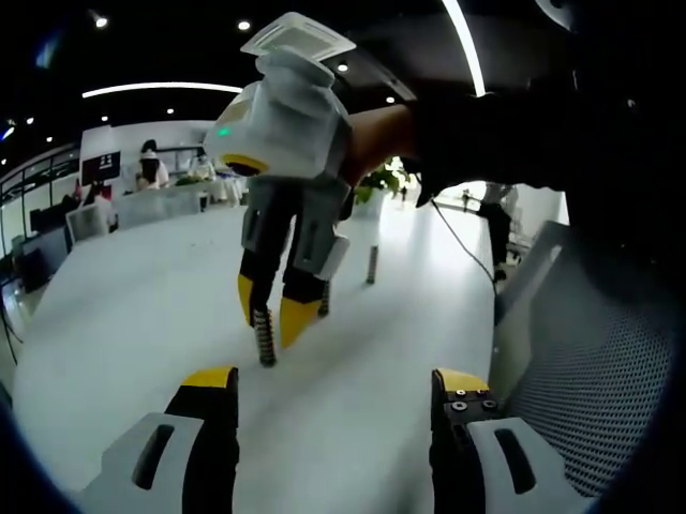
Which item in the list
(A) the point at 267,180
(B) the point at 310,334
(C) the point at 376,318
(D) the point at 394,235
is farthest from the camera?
(D) the point at 394,235

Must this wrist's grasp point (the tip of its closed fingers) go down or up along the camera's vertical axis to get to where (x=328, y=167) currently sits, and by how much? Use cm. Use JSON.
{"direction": "up", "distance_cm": 11.4}

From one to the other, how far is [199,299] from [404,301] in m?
0.283

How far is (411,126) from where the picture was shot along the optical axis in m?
0.146

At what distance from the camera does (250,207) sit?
17.1 cm

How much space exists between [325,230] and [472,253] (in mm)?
563

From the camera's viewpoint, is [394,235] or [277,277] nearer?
[277,277]

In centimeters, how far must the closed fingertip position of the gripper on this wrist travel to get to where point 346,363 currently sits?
8.3

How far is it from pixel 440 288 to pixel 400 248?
0.210 metres

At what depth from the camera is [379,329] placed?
24.4 centimetres

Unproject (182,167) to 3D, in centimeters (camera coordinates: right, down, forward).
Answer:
(-322.6, -200.2, 349.7)

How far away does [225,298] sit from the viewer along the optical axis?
0.905ft

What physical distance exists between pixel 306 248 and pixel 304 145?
7.1cm

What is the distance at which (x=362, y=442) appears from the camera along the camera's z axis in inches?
4.65

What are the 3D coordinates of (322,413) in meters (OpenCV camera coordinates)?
(-0.014, 0.108, 0.140)

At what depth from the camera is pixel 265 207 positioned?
164 mm

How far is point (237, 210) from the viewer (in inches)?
39.60

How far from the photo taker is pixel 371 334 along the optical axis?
0.768 ft

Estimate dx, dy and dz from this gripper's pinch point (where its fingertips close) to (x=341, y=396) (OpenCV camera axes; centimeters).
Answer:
(-0.3, 4.4, 4.1)

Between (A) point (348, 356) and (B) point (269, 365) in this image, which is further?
(A) point (348, 356)

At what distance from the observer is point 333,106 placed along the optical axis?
0.337 ft

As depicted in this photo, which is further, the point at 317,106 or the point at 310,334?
the point at 310,334

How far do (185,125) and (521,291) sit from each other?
5.404 meters

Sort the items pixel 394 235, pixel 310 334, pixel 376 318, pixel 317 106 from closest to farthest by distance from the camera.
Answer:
1. pixel 317 106
2. pixel 310 334
3. pixel 376 318
4. pixel 394 235

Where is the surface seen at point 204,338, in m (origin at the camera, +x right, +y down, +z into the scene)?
(-0.141, 0.076, 0.196)

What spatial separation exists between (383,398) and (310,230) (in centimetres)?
14.0

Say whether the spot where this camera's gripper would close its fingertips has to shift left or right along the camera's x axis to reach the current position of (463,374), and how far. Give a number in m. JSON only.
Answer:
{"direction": "right", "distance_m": 0.061}
